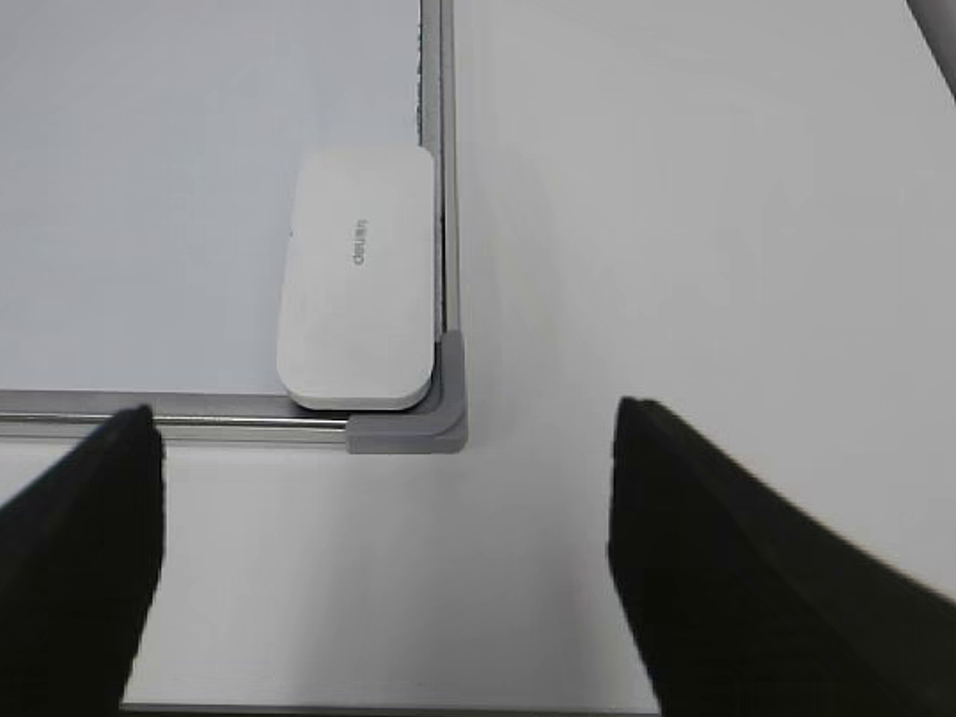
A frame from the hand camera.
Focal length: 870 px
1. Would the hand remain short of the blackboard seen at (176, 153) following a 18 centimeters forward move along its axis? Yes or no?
yes
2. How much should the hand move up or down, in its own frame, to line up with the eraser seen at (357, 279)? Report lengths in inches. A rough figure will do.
3 inches down
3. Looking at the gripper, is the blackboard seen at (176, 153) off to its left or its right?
left
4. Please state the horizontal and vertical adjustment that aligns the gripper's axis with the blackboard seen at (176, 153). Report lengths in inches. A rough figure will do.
4 inches left, then 2 inches down
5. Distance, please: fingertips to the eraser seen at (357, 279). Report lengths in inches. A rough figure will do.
10 inches
